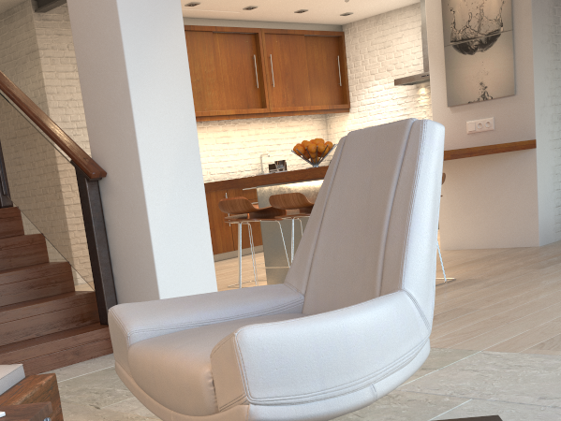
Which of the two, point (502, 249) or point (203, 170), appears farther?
point (203, 170)

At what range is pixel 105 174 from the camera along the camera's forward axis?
4.76 metres

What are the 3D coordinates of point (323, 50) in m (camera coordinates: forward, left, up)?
(11.95, -0.56, 2.11)

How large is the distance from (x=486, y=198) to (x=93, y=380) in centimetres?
486

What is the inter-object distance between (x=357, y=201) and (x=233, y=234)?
24.5 feet

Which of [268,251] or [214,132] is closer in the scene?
[268,251]

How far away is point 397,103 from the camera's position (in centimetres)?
1169

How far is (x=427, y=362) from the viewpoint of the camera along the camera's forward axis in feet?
11.9

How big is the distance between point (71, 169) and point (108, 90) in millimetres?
549

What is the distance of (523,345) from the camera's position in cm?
376

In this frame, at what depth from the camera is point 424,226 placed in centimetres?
249

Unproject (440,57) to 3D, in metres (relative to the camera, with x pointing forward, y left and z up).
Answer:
(8.07, -1.44, 1.35)

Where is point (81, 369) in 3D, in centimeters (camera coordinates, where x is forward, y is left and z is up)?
(435, 109, -85)

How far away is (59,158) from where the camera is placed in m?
4.97

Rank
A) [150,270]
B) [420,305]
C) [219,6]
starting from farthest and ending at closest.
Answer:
1. [219,6]
2. [150,270]
3. [420,305]

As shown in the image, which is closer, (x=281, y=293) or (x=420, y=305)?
(x=420, y=305)

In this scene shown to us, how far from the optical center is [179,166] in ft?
15.6

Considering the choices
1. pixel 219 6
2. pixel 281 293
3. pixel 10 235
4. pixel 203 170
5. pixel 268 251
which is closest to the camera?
pixel 281 293

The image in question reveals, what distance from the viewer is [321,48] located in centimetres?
1192

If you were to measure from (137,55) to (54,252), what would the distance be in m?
5.29

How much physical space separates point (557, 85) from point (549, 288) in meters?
3.09

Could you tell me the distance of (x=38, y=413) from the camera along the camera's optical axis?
76.3 inches

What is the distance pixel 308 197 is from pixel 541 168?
2.32 m
